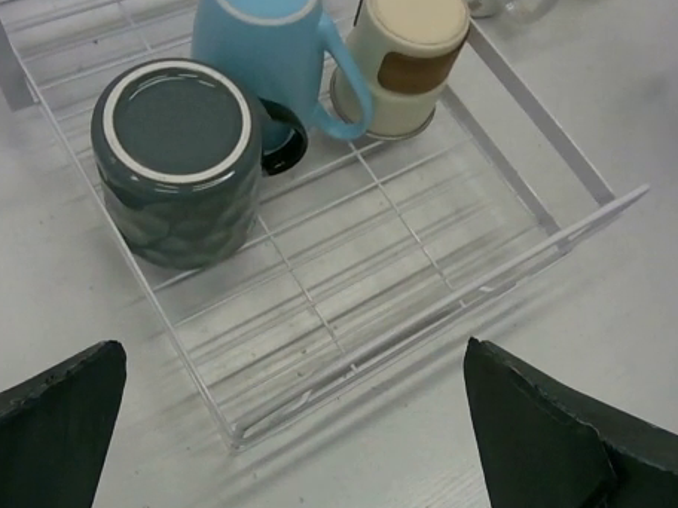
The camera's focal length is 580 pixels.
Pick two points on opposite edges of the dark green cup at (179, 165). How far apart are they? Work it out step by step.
Real span ~ 11.1 cm
Edges: (132, 252), (228, 77)
Span in the image = sqrt((228 - 132)**2 + (252 - 77)**2) = 200 px
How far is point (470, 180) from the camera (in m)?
0.460
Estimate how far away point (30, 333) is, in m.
0.363
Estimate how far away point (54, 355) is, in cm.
36.0
